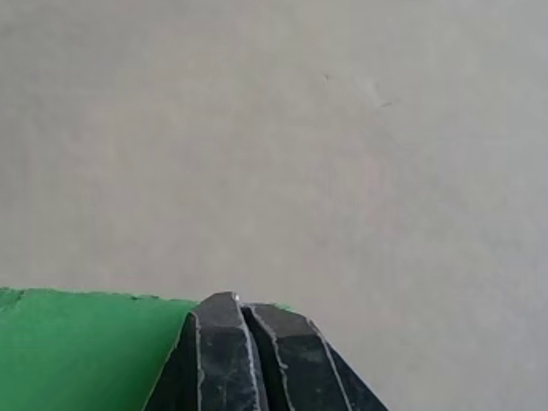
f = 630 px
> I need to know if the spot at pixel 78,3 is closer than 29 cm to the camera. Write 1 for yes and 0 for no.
1
